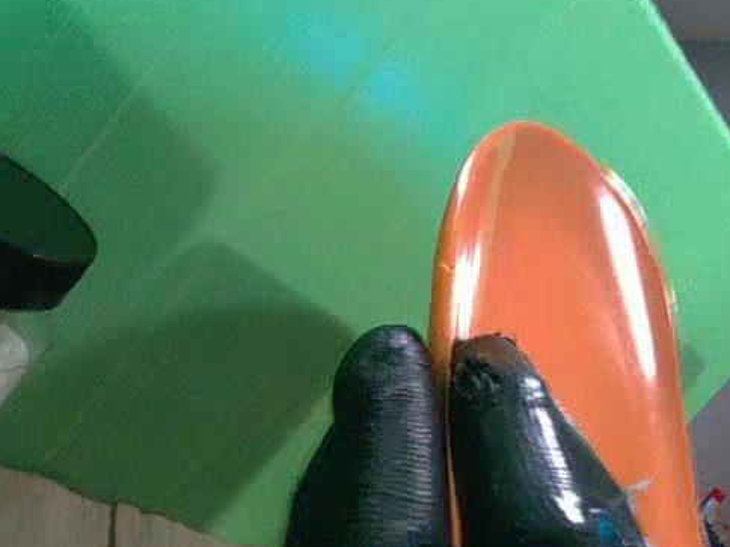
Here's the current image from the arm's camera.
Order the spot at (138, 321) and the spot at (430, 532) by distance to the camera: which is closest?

The spot at (430, 532).

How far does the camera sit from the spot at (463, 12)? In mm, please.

347 mm.

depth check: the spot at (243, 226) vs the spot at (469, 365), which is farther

The spot at (243, 226).

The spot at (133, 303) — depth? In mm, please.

341 mm.

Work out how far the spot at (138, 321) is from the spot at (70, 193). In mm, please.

78 mm.

